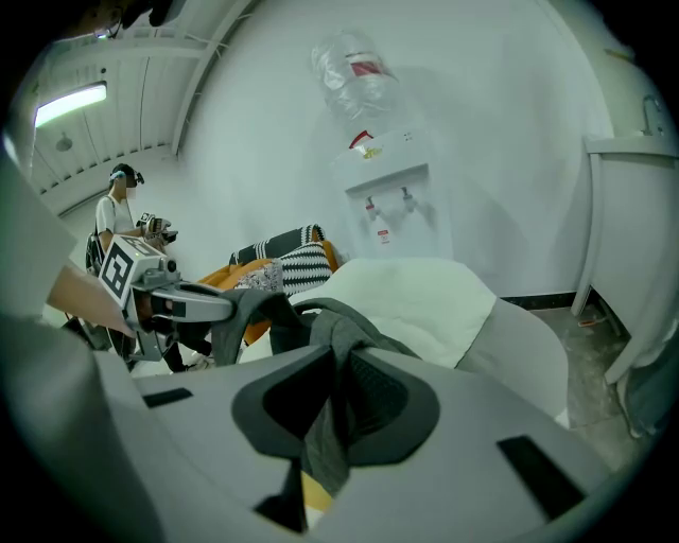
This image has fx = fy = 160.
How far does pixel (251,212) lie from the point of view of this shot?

136.1 cm

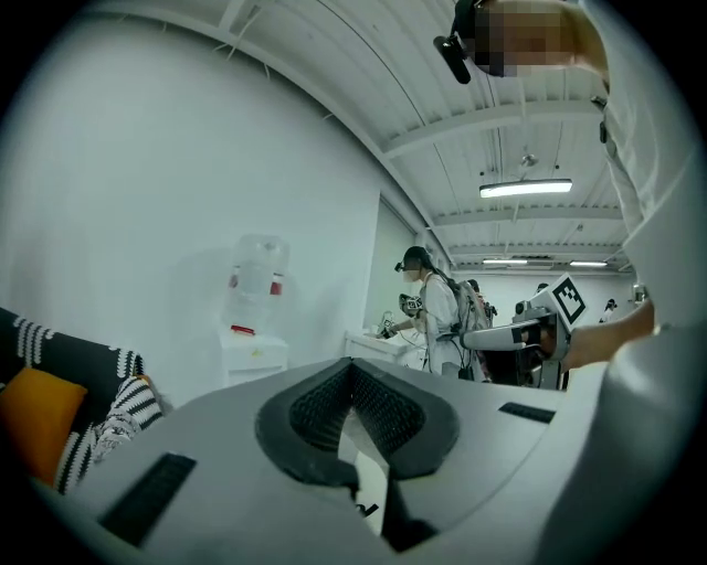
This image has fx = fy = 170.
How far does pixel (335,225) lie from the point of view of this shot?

143.1 cm

